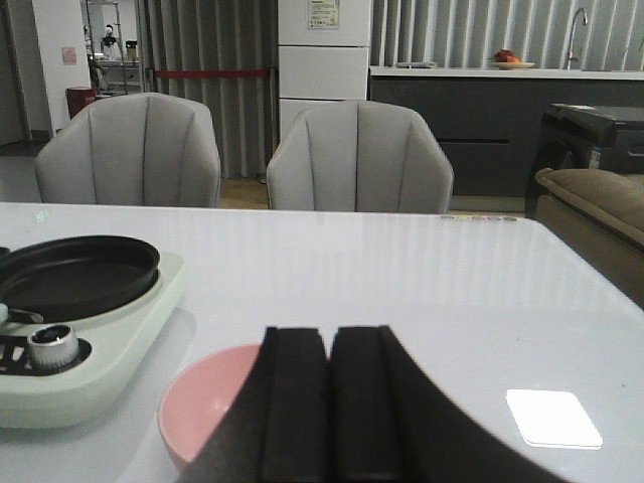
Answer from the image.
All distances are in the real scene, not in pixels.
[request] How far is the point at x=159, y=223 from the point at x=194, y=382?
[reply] The distance is about 515 millimeters.
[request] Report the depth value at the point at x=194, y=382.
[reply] 371 millimeters.
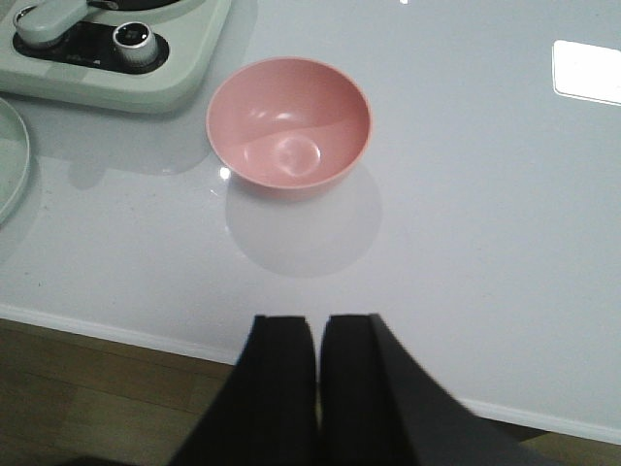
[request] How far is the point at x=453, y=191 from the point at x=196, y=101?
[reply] The distance is about 257 millimeters.
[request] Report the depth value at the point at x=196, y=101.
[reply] 465 millimeters.
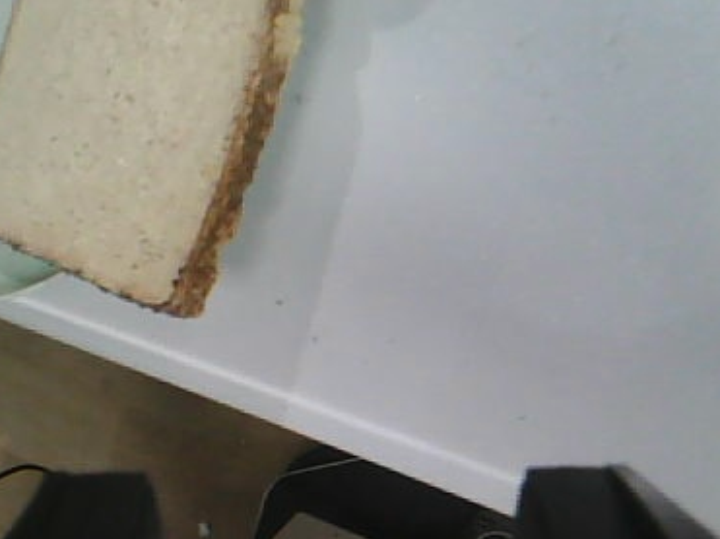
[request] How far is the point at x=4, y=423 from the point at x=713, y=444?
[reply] The distance is about 1200 millimeters.
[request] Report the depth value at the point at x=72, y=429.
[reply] 1231 millimeters.
